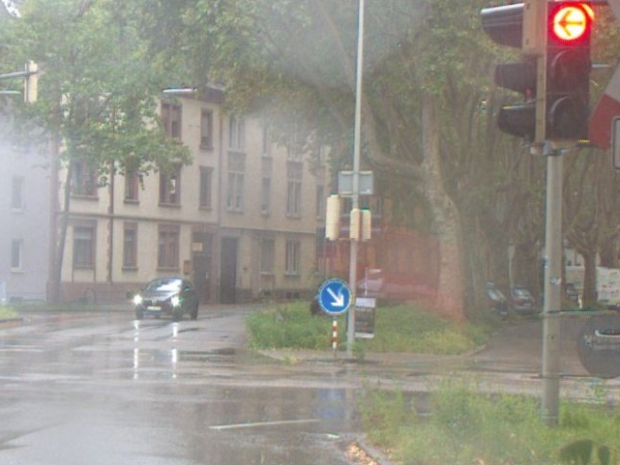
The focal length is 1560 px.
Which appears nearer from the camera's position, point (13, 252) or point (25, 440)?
point (25, 440)

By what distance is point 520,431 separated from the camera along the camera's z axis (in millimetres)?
13663

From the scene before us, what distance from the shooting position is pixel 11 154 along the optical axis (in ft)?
236

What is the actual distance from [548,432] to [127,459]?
3.38 m

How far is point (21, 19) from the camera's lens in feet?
196

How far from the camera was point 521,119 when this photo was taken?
10104mm

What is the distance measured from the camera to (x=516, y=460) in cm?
1239

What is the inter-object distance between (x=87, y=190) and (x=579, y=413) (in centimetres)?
6454

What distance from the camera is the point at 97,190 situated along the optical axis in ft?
257

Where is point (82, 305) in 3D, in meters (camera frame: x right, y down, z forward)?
(-10.41, 3.14, 70.84)

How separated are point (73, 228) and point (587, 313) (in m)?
67.7

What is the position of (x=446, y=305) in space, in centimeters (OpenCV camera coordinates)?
(339, 173, 3956)

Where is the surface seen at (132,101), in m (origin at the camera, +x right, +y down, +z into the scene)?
(-7.95, -5.57, 69.78)

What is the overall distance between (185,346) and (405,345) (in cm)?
647

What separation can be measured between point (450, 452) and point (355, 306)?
59.6 ft

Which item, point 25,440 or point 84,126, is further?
point 84,126

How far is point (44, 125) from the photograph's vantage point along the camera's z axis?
67972mm

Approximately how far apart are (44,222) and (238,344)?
39.3 m

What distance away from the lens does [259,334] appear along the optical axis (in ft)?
116

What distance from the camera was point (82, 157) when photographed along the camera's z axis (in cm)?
6639
